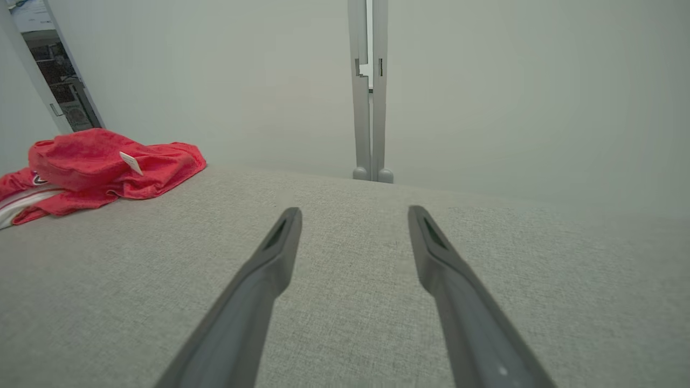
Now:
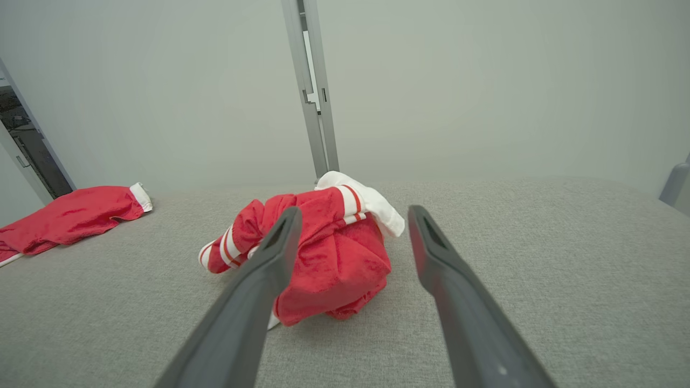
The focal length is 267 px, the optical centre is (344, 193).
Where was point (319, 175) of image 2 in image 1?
[360, 164]
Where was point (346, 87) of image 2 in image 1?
[410, 60]
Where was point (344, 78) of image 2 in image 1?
[409, 48]
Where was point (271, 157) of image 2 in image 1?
[309, 136]
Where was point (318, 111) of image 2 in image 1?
[370, 88]
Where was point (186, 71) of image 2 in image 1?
[226, 25]
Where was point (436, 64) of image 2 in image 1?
[537, 41]
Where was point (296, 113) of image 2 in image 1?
[343, 88]
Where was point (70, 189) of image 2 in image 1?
hidden
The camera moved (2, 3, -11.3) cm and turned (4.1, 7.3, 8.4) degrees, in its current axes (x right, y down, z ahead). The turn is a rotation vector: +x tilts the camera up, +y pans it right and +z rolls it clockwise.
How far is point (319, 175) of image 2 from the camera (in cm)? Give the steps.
Match in image 1: (360, 164)
Lens distortion: small
Without the rotation = (360, 164) rotated by (-4.1, -7.3, -8.4) degrees = (323, 184)
Disparity in y = 184 - 175 = 9 px, too small to triangulate
Depth by eye ≈ 81.7 cm
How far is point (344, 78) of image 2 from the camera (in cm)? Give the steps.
Match in image 1: (409, 48)
Lens distortion: small
Without the rotation = (409, 48) rotated by (-4.1, -7.3, -8.4) degrees = (353, 69)
Disparity in x = 353 - 344 = 9 px, too small to triangulate
Depth by eye ≈ 67.7 cm
